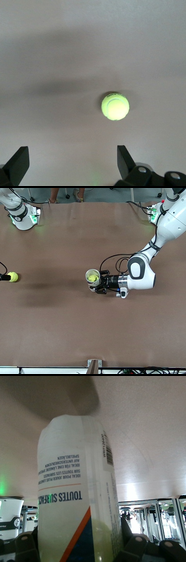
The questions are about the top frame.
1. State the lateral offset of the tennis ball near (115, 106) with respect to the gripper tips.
3in to the right to line up with the tennis ball near (115, 106).
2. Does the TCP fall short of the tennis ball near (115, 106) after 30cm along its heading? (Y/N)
N
